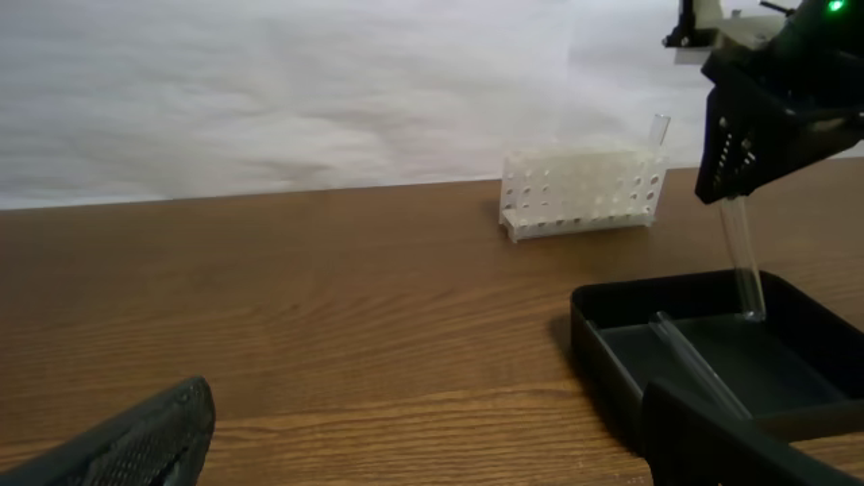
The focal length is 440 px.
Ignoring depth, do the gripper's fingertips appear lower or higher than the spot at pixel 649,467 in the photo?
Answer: higher
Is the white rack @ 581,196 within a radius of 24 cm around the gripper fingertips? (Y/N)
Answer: N
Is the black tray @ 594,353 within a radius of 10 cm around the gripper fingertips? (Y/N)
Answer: N
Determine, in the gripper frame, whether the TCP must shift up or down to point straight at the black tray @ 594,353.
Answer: down
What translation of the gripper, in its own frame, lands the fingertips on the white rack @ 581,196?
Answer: right by 14.9 cm / down by 9.4 cm / forward by 39.3 cm
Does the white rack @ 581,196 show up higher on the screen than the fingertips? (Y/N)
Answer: Y
